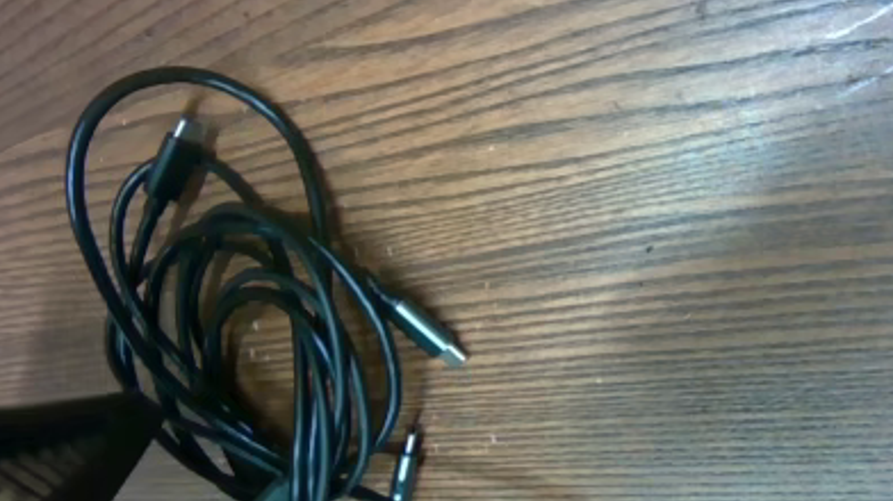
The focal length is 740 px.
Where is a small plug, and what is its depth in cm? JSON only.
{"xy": [183, 149], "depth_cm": 24.9}
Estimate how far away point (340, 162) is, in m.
0.238
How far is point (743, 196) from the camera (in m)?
0.197
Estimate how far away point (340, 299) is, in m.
0.249
